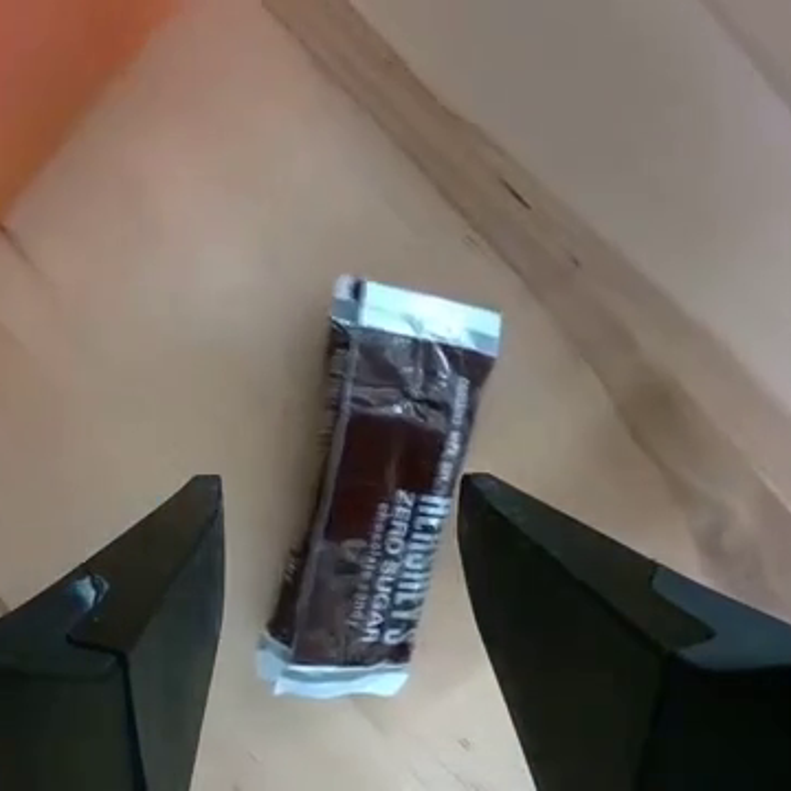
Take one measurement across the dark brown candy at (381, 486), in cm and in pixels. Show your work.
Actual span: about 7.5 cm
Edge pixels: (340, 695), (421, 292)
Apparent span = sqrt((421 - 340)^2 + (695 - 292)^2) = 411 px
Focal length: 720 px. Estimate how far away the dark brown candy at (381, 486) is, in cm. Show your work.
Distance = focal length * actual span / apparent span = 720 * 7.5 / 411 = 13.1 cm
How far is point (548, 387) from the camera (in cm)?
13.2
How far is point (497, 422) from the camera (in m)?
0.13
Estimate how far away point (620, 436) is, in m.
0.13
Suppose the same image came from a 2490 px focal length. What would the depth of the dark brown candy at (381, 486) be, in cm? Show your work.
Distance = focal length * actual span / apparent span = 2490 * 7.5 / 411 = 45.4 cm
